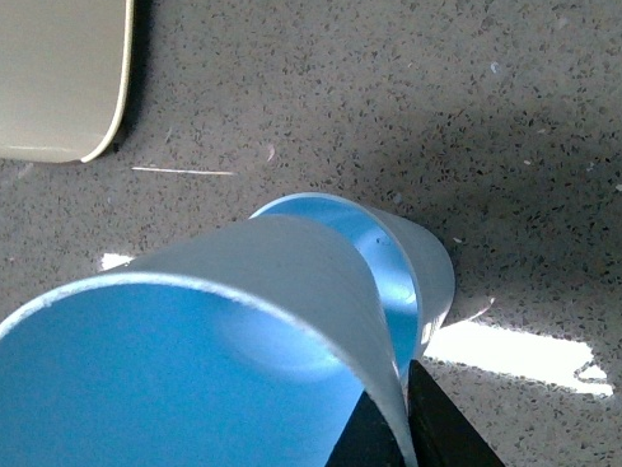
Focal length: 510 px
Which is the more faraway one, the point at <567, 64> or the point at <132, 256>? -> The point at <132, 256>.
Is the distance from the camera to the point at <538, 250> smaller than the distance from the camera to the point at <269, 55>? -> Yes.
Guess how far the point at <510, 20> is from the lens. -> 20.8 cm.
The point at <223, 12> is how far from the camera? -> 28.4 cm.
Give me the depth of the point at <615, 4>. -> 18.9 cm.
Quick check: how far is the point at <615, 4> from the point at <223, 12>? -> 19.2 cm.
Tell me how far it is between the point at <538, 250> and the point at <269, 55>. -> 16.6 cm.
